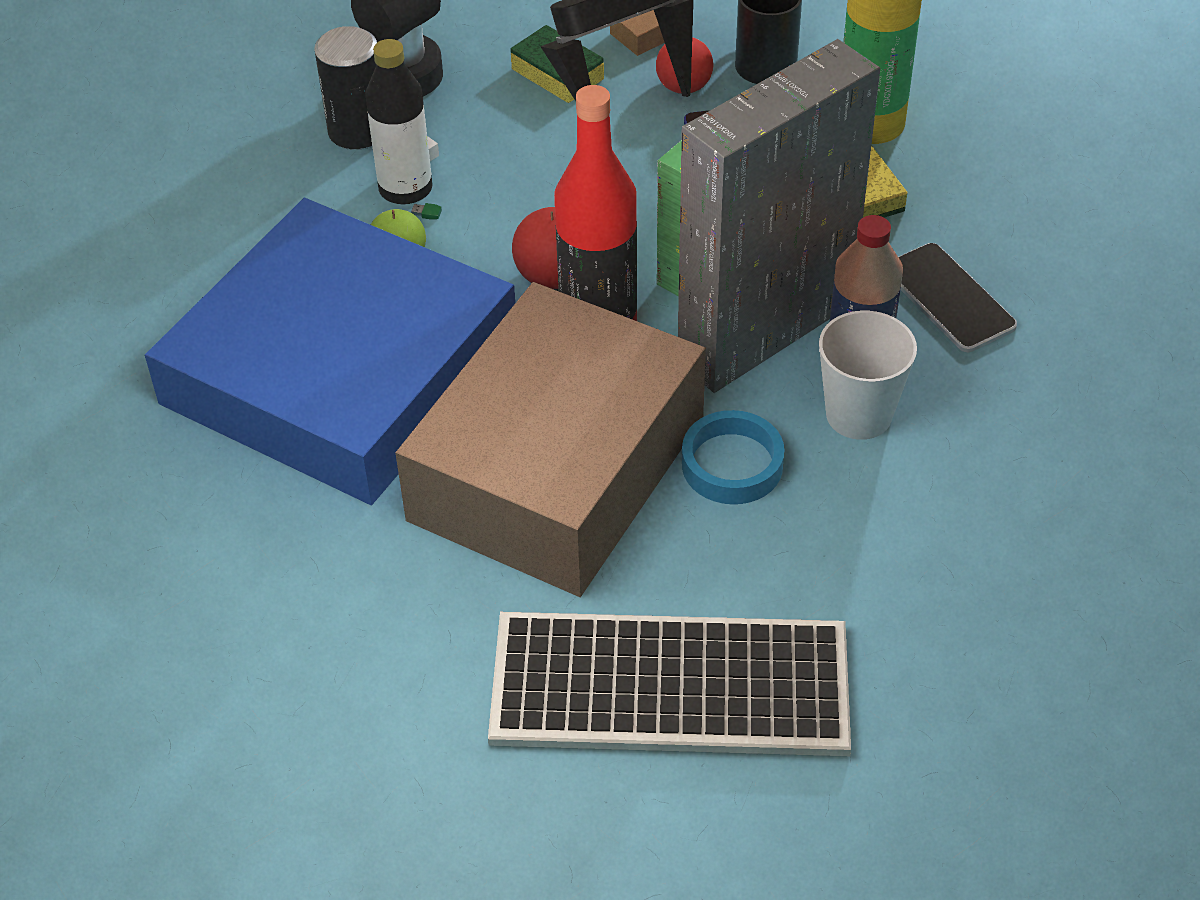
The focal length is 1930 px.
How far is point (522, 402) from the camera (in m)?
1.732
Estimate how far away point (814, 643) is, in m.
1.660
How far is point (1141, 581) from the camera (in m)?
1.714
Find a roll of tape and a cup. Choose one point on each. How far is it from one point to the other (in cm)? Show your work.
Roll of tape: pixel (735, 427), depth ~ 182.5 cm
Cup: pixel (865, 357), depth ~ 183.5 cm
Difference across the image ~ 14.1 cm
Depth difference = 183.5 - 182.5 = 1.0 cm
Straight-line distance = sqrt(difference across the image**2 + depth difference**2) = sqrt(14.1**2 + 1.0**2) = 14.1 cm
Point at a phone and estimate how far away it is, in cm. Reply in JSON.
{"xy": [953, 299], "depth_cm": 193.3}
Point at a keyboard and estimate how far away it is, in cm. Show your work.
Pixel: (671, 684)
Opposite edges: (494, 679), (847, 688)
Apparent size = sqrt((847 - 494)**2 + (688 - 679)**2) = 353 px
Physical size ~ 29.9 cm
Depth = focal length * physical size / apparent size = 1930 * 29.9 / 353 = 163.5 cm
